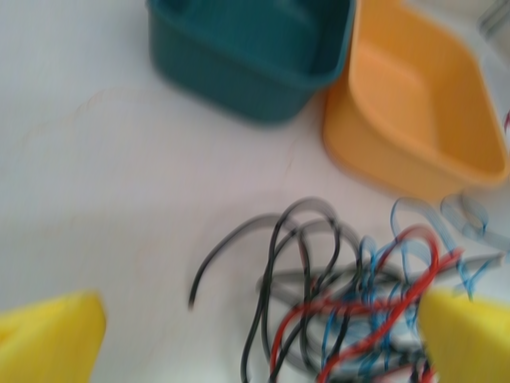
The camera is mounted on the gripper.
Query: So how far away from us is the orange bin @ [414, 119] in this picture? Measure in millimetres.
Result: 366
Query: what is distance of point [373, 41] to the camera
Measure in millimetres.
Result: 397
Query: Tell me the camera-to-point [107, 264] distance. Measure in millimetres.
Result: 179
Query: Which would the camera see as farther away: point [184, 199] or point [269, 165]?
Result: point [269, 165]
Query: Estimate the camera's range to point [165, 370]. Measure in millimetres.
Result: 164
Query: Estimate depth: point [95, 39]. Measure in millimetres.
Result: 260
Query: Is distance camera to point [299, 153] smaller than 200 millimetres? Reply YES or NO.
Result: NO.
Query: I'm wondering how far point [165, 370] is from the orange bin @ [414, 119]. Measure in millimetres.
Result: 358
